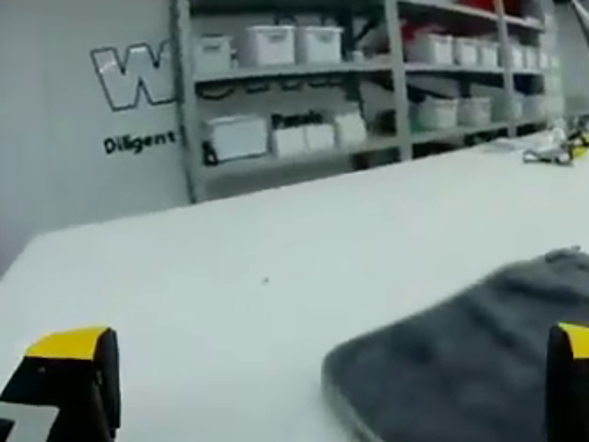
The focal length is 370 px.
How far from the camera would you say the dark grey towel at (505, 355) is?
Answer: roughly 23cm
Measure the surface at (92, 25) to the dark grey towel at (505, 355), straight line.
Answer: roughly 289cm
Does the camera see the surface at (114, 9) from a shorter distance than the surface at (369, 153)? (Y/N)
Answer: Y
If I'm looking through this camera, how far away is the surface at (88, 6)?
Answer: roughly 206cm
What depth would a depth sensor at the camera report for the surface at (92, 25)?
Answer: roughly 211cm
